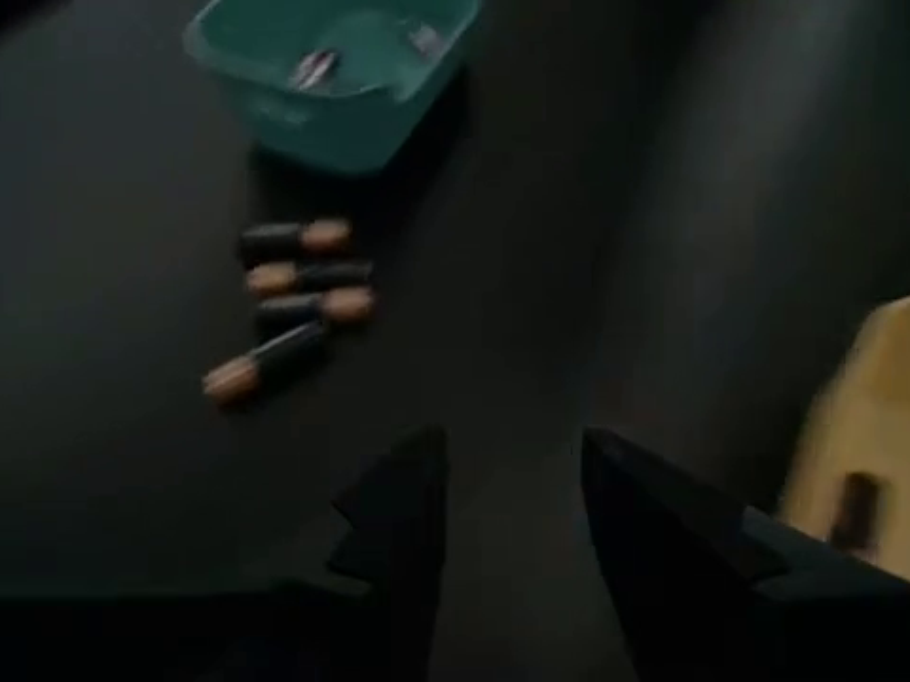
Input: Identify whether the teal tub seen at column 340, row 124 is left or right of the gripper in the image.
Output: Left
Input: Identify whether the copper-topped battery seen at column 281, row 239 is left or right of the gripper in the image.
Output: Left
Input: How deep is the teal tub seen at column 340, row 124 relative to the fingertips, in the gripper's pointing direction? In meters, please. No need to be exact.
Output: 0.20 meters
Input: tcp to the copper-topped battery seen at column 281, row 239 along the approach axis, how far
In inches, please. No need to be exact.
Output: 7 inches
